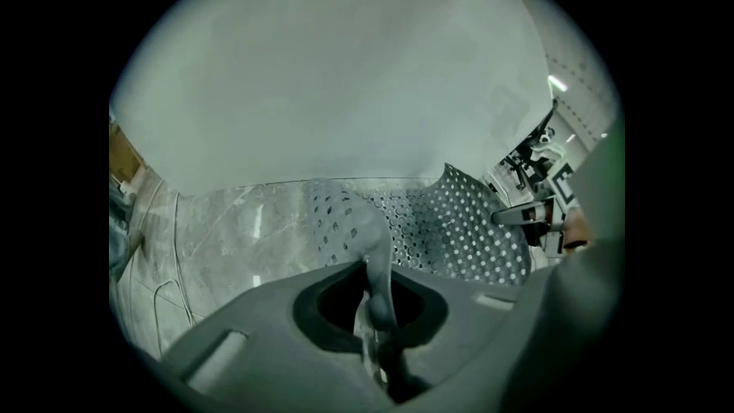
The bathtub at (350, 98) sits 163 mm from the camera.
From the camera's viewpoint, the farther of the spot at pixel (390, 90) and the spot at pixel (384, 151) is the spot at pixel (384, 151).
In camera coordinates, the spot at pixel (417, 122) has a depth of 223 mm.
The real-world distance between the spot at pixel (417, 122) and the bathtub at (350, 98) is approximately 148 mm.
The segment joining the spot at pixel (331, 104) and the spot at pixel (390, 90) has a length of 102 mm.
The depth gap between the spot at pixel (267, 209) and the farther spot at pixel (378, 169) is 85 mm.
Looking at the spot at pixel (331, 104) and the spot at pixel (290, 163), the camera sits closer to the spot at pixel (331, 104).
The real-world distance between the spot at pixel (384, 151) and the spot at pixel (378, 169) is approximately 62 mm.
